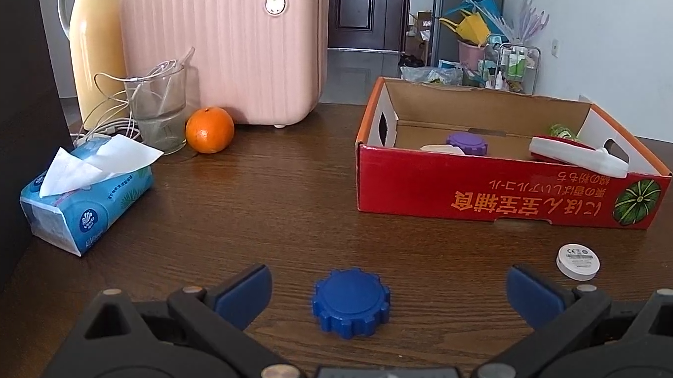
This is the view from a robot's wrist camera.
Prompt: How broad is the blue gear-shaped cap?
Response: approximately 5.3 cm

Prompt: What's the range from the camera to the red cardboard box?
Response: approximately 32.3 cm

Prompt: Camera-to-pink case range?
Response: approximately 44.3 cm

